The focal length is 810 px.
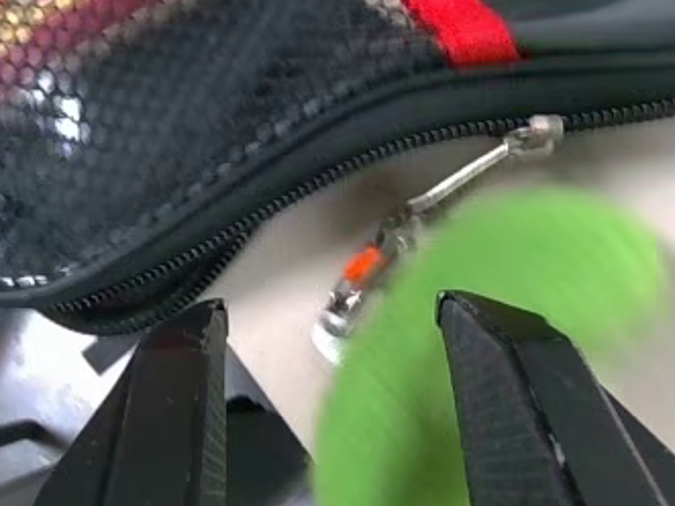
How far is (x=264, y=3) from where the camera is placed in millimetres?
165

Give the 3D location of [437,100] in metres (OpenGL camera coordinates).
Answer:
(0.020, 0.030, -0.161)

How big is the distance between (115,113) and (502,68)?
0.079m

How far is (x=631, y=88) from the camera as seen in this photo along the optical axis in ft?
0.539

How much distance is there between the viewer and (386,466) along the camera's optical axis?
12.7 centimetres

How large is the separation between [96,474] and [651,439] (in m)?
0.049

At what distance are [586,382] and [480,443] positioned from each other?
0.015 metres

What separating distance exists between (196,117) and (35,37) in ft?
0.135

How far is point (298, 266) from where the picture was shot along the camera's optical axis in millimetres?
178

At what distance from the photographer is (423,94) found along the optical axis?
160mm

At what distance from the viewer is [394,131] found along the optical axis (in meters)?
0.161

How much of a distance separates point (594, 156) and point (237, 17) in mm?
78

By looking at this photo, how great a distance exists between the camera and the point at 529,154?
0.168 m

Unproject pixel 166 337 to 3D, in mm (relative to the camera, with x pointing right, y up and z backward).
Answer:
(-18, -9, -83)

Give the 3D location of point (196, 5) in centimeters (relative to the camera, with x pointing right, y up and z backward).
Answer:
(-2.9, 5.2, -16.5)

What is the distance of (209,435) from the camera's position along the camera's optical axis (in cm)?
7.4

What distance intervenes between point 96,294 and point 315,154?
0.180 ft

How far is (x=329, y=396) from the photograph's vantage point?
0.133 m
